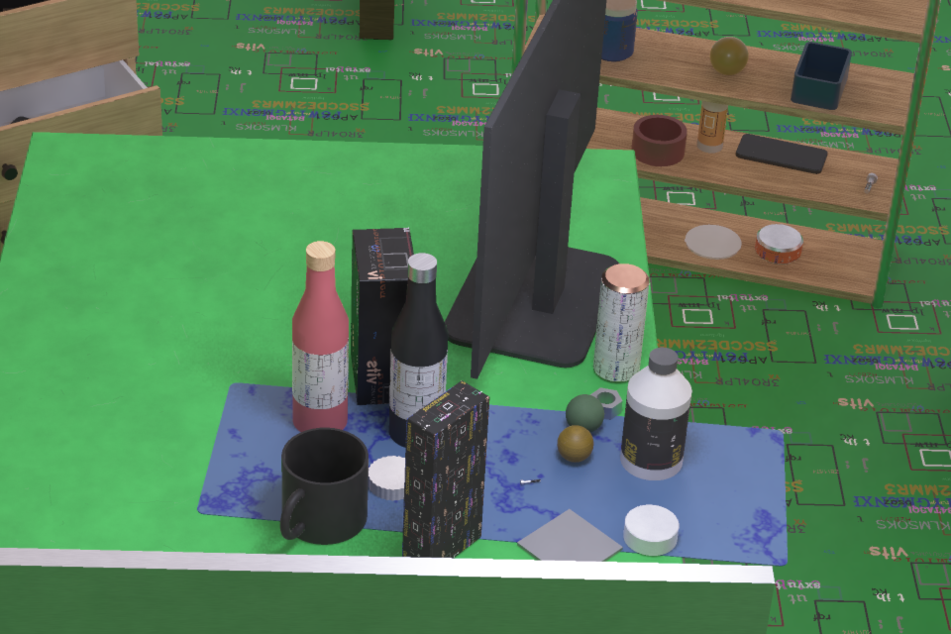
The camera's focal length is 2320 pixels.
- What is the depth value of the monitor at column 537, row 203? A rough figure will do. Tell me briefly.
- 9 feet.
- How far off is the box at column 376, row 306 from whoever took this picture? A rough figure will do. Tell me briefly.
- The depth is 8 feet.
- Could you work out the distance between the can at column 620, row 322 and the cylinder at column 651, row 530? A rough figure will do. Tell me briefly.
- That's roughly 1 foot.
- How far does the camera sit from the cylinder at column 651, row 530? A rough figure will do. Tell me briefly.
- 8 feet, roughly.
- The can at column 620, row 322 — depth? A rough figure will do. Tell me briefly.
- 8 feet, roughly.
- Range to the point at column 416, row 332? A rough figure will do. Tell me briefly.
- Roughly 8 feet.
